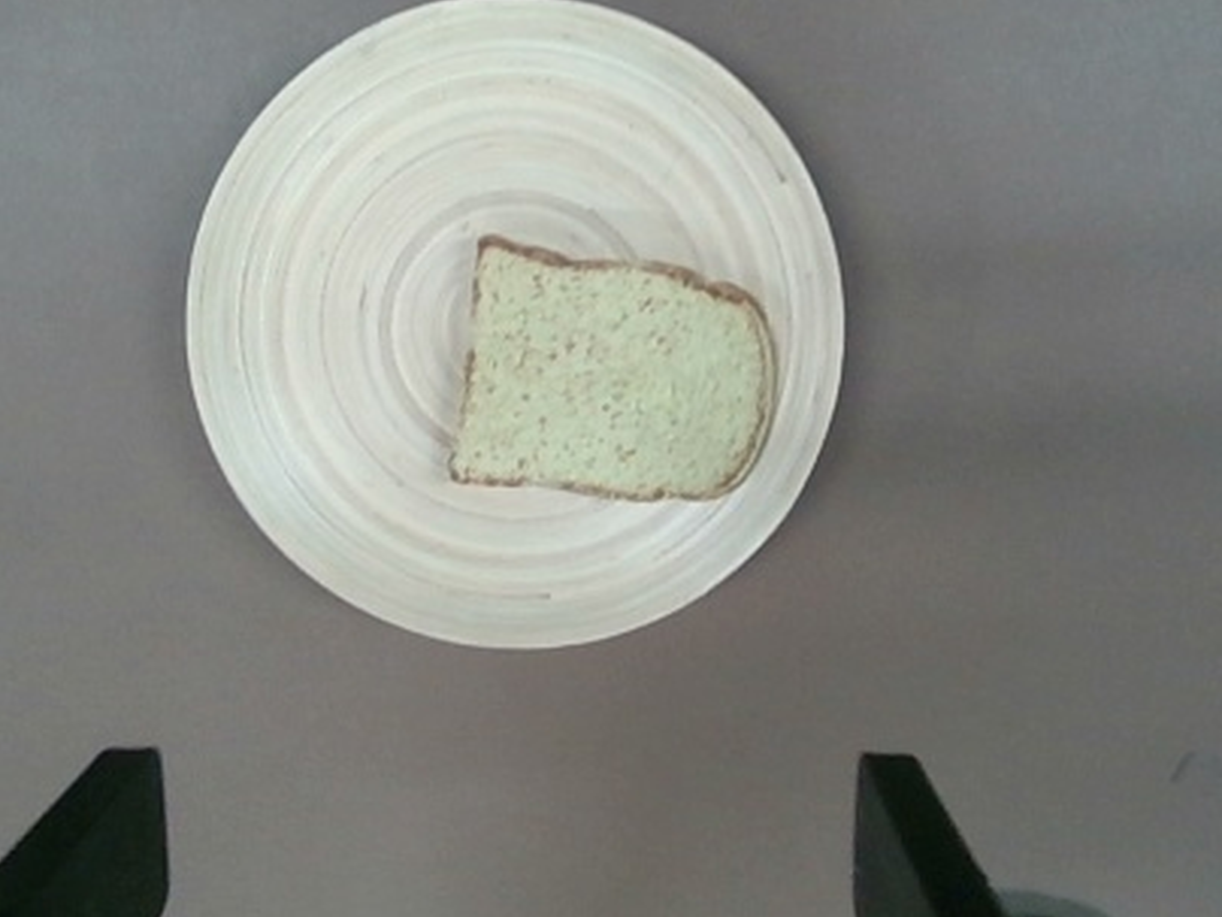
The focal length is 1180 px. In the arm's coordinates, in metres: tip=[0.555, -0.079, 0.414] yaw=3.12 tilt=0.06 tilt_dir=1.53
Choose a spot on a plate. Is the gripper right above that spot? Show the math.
Plate: pixel (564, 125)
Going straight down, the gripper lands at: (563, 393)
Offset right in the picture ≈ 0.002 m
Offset up in the picture ≈ 0.123 m
Picture right, in the arm's axes = (cos(yaw), sin(yaw)) = (cos(3.12), sin(3.12)) = (-1.000, 0.022)
Picture up, in the arm's axes = (-sin(yaw), cos(yaw)) = (-0.022, -1.000)
Move = offset right × picture right + offset up × picture up = 0.002 × (-1.000, 0.022) + 0.123 × (-0.022, -1.000) = (-0.005, -0.123) m
New position = tip + move = (0.555, -0.079) + (-0.005, -0.123) = (0.550, -0.202) m
Length of the move = √((-0.005)² + (-0.123)²) = 0.123 m
Lined up (within 0.02 m)? 0.123 ≥ 0.02, so no
